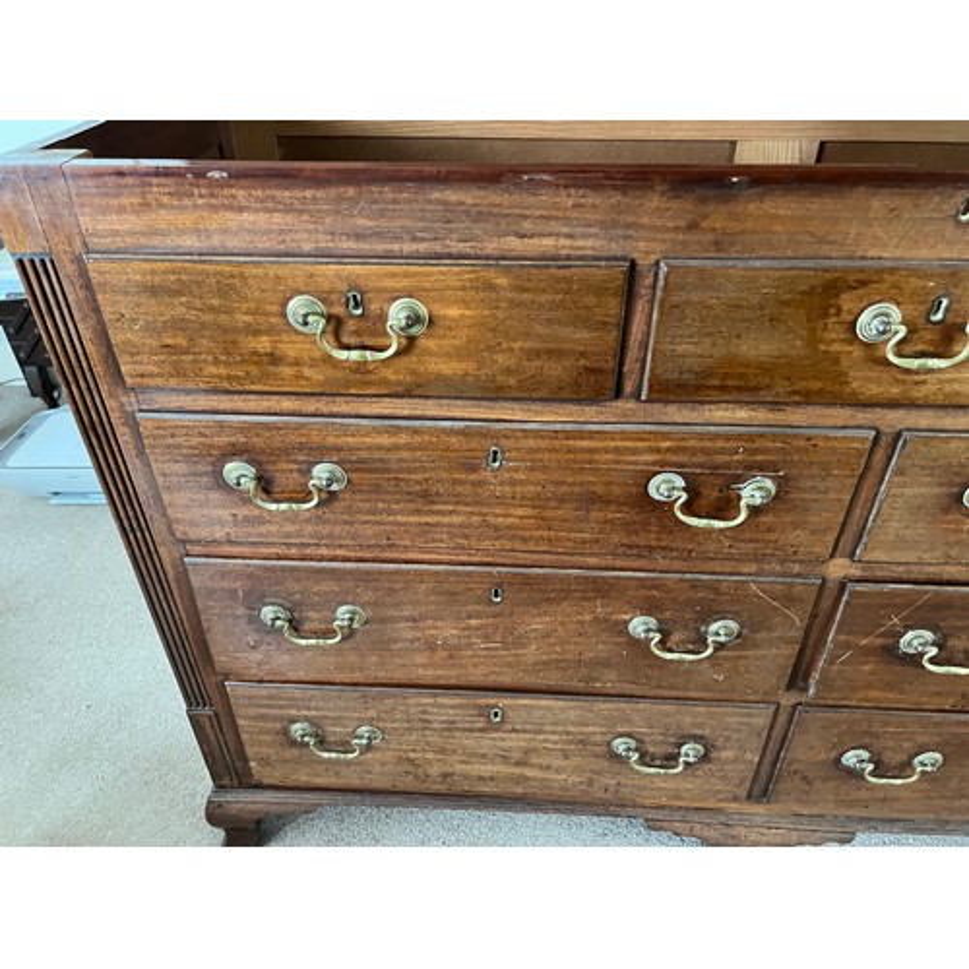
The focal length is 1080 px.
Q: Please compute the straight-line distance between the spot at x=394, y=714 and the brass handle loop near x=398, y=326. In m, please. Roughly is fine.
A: 0.49 meters
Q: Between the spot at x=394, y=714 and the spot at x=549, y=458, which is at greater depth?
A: the spot at x=394, y=714
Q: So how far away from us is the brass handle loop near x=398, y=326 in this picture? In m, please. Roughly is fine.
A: 0.94 meters
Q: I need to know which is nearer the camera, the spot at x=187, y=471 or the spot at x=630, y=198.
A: the spot at x=630, y=198
